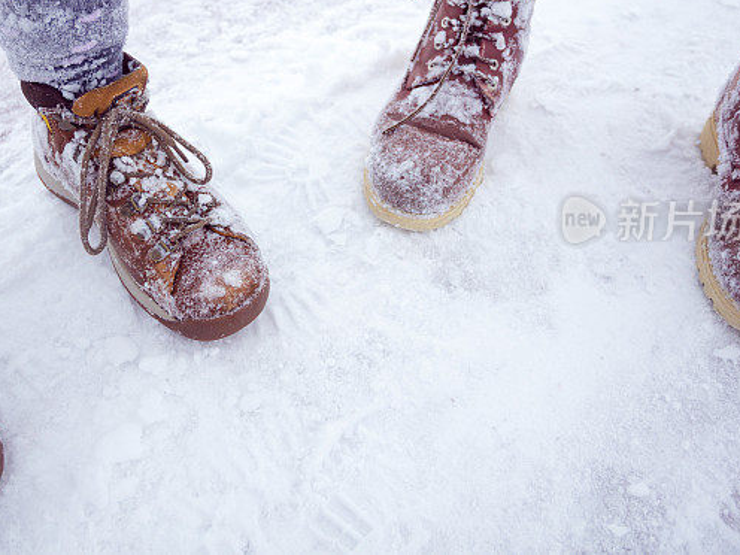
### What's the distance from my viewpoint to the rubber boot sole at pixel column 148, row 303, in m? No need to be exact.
I'd estimate 0.51 m.

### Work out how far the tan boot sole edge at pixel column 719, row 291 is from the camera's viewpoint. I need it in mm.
Looks like 537 mm.

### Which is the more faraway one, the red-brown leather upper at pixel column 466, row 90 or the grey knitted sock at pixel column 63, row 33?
It's the red-brown leather upper.

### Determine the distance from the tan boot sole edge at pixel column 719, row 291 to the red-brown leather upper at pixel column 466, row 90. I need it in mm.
Close to 263 mm.

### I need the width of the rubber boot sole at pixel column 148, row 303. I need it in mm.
Best guess: 89 mm.

